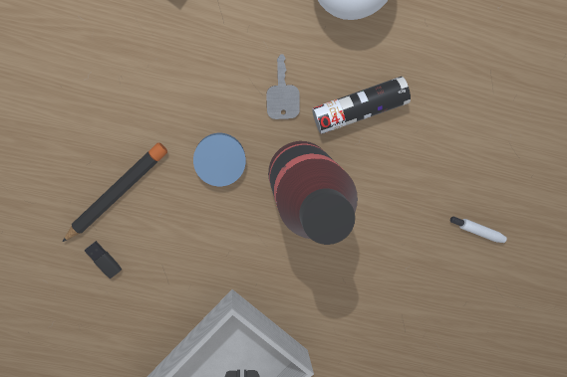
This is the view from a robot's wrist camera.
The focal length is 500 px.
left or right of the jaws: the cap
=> left
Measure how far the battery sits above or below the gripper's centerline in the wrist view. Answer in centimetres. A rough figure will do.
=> up 5cm
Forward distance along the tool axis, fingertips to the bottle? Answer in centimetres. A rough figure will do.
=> 16cm
